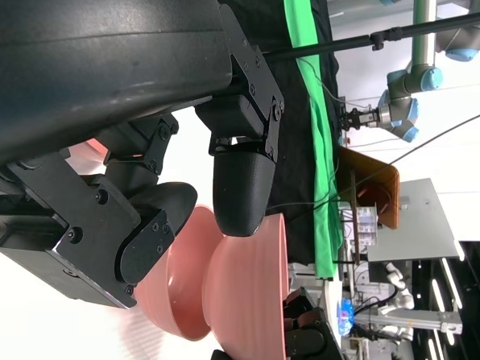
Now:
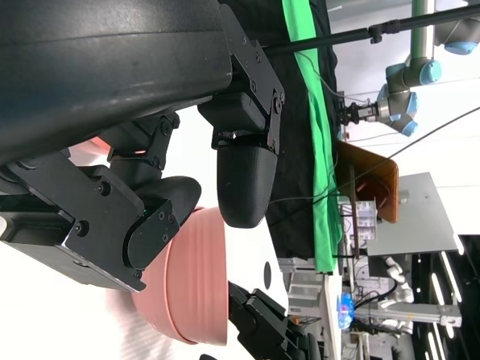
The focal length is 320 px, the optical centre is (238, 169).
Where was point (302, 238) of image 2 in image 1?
[302, 244]
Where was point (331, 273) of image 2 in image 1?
[331, 279]
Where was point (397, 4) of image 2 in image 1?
[398, 11]
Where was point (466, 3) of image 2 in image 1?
[467, 11]
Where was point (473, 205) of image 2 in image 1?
[474, 212]
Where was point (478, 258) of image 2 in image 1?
[479, 264]
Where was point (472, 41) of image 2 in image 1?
[473, 48]
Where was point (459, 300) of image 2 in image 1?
[460, 307]
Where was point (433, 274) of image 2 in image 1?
[434, 280]
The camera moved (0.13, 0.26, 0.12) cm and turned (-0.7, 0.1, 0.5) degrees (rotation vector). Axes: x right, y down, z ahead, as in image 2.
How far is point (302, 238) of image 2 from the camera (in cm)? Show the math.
In image 1: (302, 244)
Lens distortion: small
Without the rotation = (302, 244) rotated by (0.7, -0.1, -0.5) degrees = (302, 239)
Parallax in y = 239 - 238 = 1 px, too small to triangulate
Estimated depth ≈ 107.1 cm
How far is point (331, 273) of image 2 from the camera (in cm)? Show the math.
In image 1: (331, 279)
Lens distortion: small
Without the rotation = (331, 279) rotated by (0.7, -0.1, -0.5) degrees = (331, 274)
Parallax in y = 274 - 273 = 1 px, too small to triangulate
Estimated depth ≈ 112.5 cm
